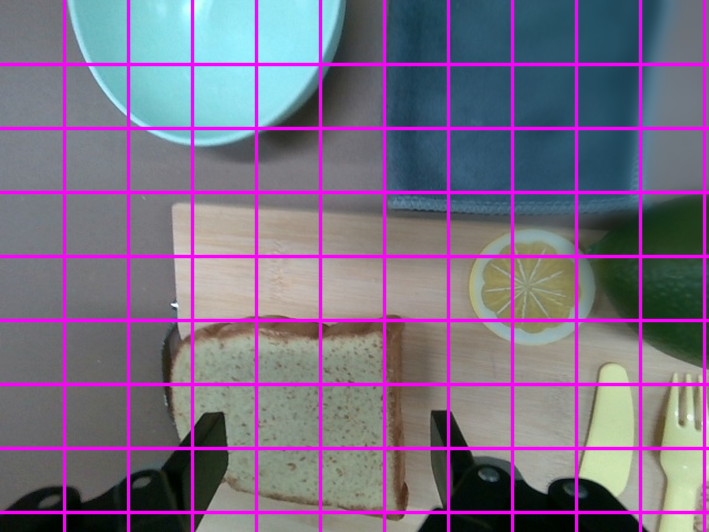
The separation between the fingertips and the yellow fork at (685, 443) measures 0.174 m.
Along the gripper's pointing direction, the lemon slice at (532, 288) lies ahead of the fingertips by 0.051 m.
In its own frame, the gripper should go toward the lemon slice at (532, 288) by 0.097 m to the right and 0.044 m up.
